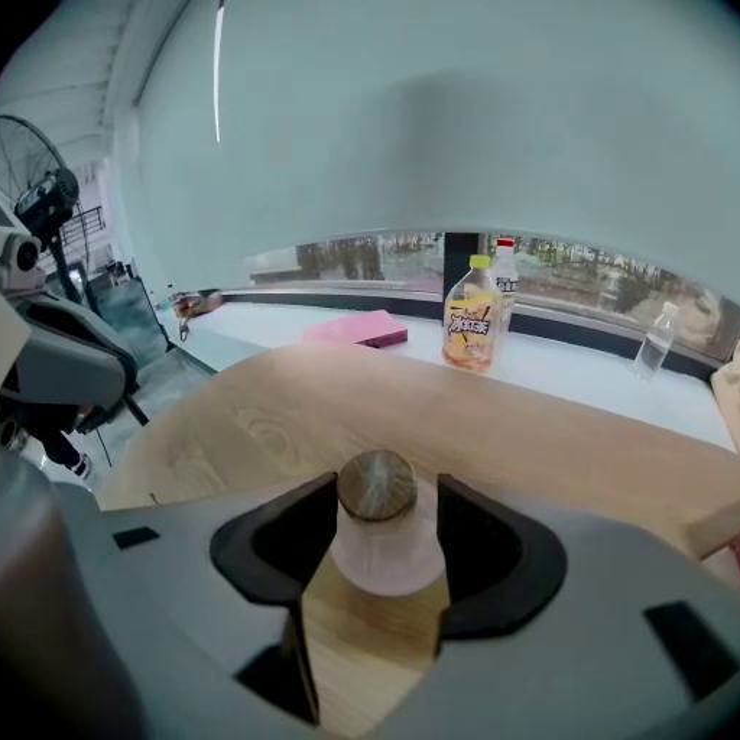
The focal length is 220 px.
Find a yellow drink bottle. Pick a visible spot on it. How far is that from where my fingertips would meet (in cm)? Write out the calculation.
Where the fingertips would meet: at (372, 468), depth ≈ 10.7 cm
Yellow drink bottle: at (471, 325), depth ≈ 35.1 cm
Forward = object depth - fingertip depth = 35.1 - 10.7 = 24.4 cm
Right of the fingertips ≈ 15.2 cm
Down from the fingertips ≈ -12.1 cm
Straight-line distance = √(forward² + right² + down²) = √(24.4² + 15.2² + (-12.1)²) = 31.2 cm
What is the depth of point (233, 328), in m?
0.781
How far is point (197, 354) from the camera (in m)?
1.123
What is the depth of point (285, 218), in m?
0.550
